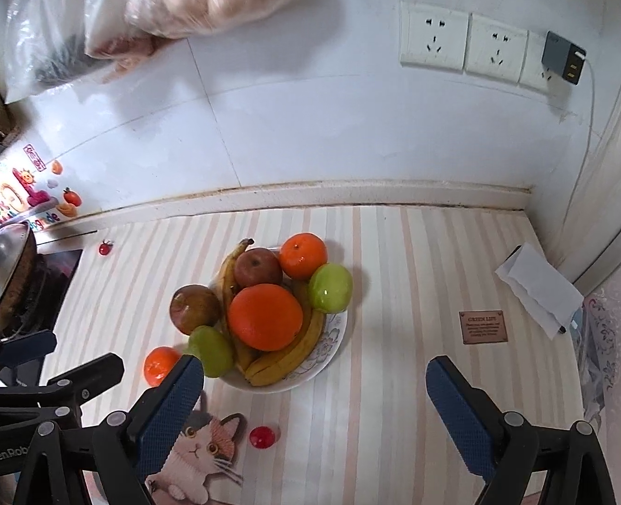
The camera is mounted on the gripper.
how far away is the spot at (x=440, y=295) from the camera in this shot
37.9 cm

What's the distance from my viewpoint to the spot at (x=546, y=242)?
40.8 cm

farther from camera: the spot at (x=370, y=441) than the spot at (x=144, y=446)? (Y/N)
Y

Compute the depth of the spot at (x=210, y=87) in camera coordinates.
34.1 cm

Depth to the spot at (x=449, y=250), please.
42.2 cm

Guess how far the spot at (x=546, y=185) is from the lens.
39.9 cm

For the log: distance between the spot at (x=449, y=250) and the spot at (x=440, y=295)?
8.6 cm

